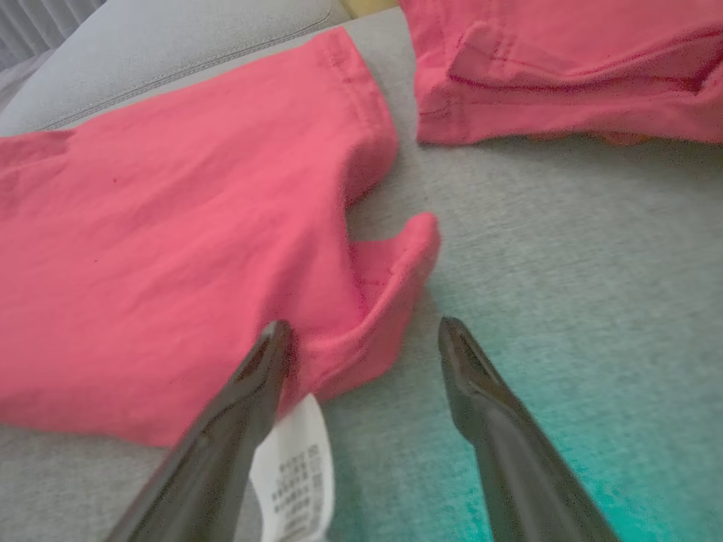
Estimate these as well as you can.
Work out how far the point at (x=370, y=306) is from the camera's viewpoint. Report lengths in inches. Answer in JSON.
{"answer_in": 4.2}

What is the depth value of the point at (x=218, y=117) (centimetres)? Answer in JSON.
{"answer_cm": 18.4}

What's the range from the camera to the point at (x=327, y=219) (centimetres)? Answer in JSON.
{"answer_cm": 11.0}

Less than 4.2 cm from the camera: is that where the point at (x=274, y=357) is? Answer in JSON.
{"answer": false}

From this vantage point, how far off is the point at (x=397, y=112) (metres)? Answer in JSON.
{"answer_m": 0.180}

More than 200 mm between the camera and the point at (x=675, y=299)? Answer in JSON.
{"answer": false}

